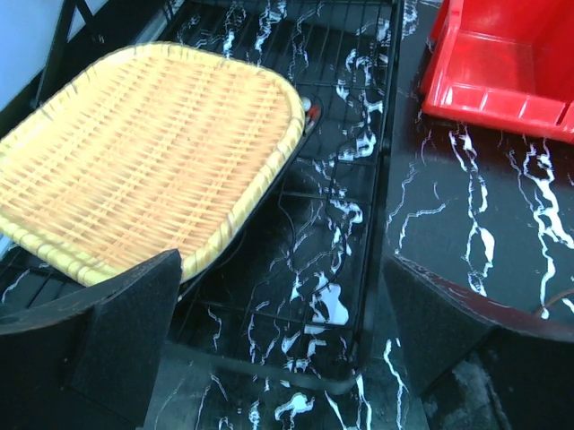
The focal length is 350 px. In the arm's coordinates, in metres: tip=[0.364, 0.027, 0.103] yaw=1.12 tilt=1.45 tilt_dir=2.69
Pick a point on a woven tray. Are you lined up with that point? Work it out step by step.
Woven tray: at (152, 156)
Spot straight below the gripper: (285, 325)
Offset right in the picture ≈ -0.098 m
Offset up in the picture ≈ 0.110 m
Picture right, in the arm's axes = (cos(yaw), sin(yaw)) = (cos(1.12), sin(1.12)) = (0.436, 0.900)
Picture up, in the arm's axes = (-sin(yaw), cos(yaw)) = (-0.900, 0.436)
Move = offset right · picture right + offset up · picture up = -0.098 · (0.436, 0.900) + 0.110 · (-0.900, 0.436) = (-0.142, -0.040) m
New position = tip + move = (0.364, 0.027) + (-0.142, -0.040) = (0.222, -0.013) m
Length of the move = √((-0.142)² + (-0.040)²) = 0.148 m
Lined up (within 0.02 m)? 0.148 ≥ 0.02, so no
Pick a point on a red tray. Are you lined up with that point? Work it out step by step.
Red tray: at (500, 69)
Spot straight below the gripper: (285, 325)
Offset right in the picture ≈ 0.220 m
Offset up in the picture ≈ 0.261 m
Picture right, in the arm's axes = (cos(yaw), sin(yaw)) = (cos(1.12), sin(1.12)) = (0.436, 0.900)
Picture up, in the arm's axes = (-sin(yaw), cos(yaw)) = (-0.900, 0.436)
Move = offset right · picture right + offset up · picture up = 0.220 · (0.436, 0.900) + 0.261 · (-0.900, 0.436) = (-0.139, 0.312) m
New position = tip + move = (0.364, 0.027) + (-0.139, 0.312) = (0.225, 0.339) m
Length of the move = √((-0.139)² + 0.312²) = 0.342 m
Lined up (within 0.02 m)? 0.342 ≥ 0.02, so no
